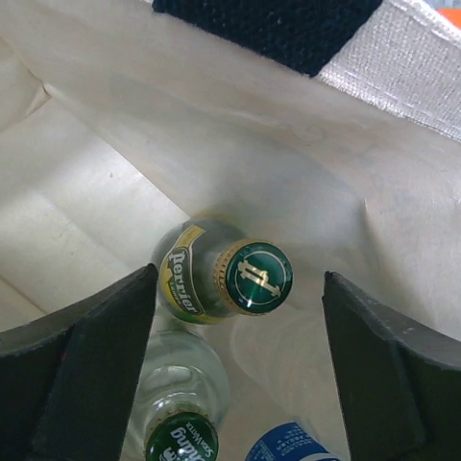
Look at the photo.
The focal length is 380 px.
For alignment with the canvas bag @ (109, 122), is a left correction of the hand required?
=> yes
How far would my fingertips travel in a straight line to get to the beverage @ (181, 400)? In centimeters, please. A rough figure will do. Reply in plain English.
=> The distance from the fingertips to the beverage @ (181, 400) is 6 cm.
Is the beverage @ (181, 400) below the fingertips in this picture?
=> Yes.
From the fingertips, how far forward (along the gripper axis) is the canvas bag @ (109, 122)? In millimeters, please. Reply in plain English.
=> The remaining forward travel before the fingers are even with the canvas bag @ (109, 122) is 140 mm.
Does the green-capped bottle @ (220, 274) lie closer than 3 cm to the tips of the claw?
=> yes
